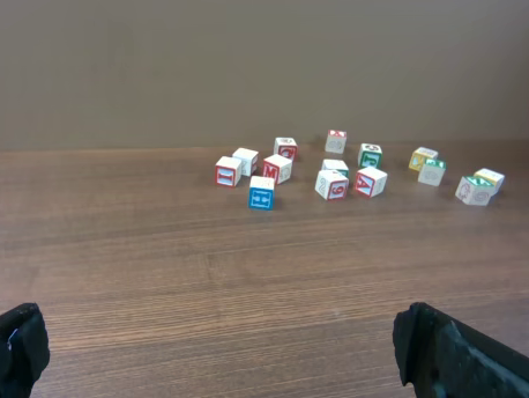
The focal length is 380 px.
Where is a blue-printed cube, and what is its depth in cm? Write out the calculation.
Location: (261, 183)
Edge pixels: (260, 208), (262, 177)
Apparent size = √((262 − 260)² + (208 − 177)²) = 31 px
Real size ≈ 3.9 cm
Depth = focal length × real size ÷ apparent size = 380 × 3.9 ÷ 31 = 47.8 cm
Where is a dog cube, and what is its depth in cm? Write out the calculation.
Location: (371, 177)
Edge pixels: (365, 196), (374, 167)
Apparent size = √((374 − 365)² + (196 − 167)²) = 30 px
Real size ≈ 4.1 cm
Depth = focal length × real size ÷ apparent size = 380 × 4.1 ÷ 30 = 51.9 cm
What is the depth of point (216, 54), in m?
0.562
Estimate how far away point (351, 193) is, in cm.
51.9
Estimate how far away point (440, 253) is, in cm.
41.4
